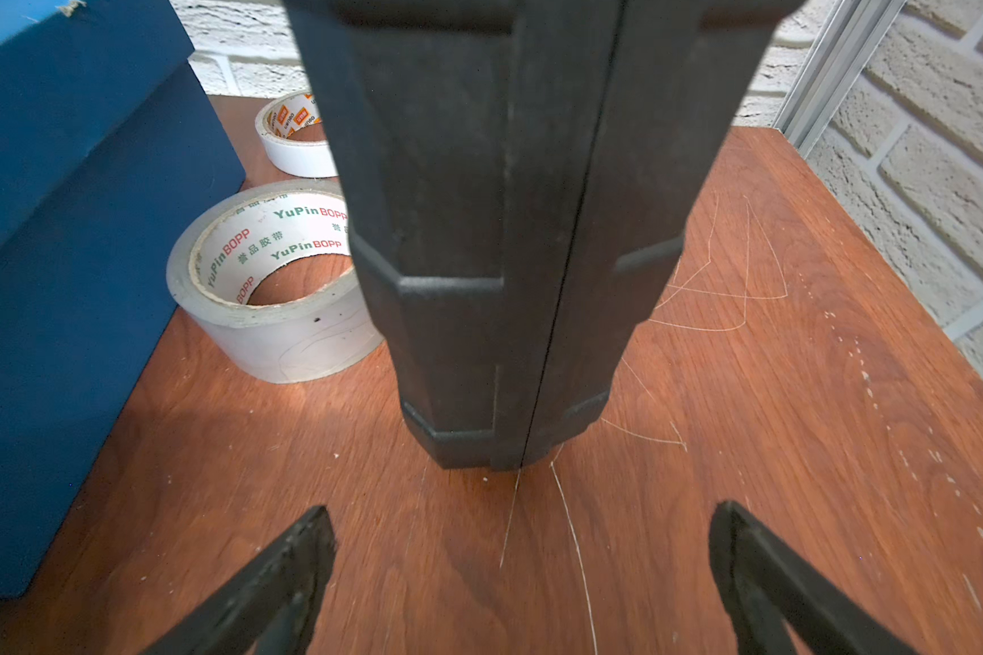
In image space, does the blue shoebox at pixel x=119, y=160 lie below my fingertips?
no
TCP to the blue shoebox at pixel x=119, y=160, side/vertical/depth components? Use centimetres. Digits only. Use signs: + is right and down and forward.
(-18.4, -6.8, 11.5)
